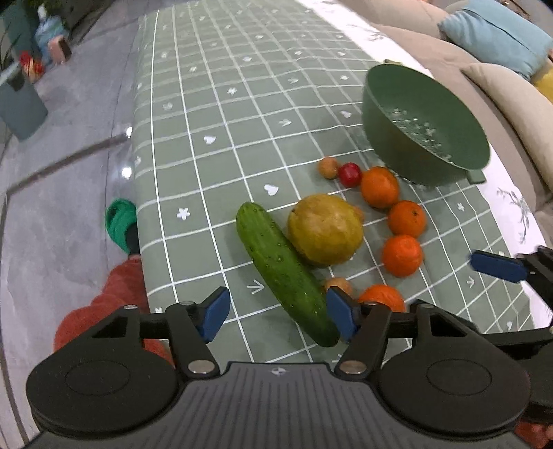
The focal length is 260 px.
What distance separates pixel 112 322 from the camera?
0.076 m

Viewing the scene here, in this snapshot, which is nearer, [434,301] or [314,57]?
[434,301]

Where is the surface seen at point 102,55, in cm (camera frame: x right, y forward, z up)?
(-115.4, 109.9, 115.5)

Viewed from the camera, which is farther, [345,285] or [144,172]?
[144,172]

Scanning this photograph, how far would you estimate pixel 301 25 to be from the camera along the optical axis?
18.72 inches

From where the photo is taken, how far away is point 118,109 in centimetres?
87.0

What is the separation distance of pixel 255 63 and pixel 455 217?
0.398 meters

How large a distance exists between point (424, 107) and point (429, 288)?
282 mm

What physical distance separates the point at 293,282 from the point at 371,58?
50.0 centimetres

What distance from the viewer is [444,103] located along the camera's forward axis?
0.301 metres

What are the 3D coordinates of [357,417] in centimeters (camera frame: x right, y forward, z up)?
(1.7, 4.3, -4.0)

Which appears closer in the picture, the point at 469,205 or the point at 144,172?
the point at 144,172

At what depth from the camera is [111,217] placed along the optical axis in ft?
1.823

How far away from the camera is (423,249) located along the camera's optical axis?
26.2 cm

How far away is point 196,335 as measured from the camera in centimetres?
7.6

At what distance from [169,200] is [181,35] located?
17.64 inches

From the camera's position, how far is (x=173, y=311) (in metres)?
0.090
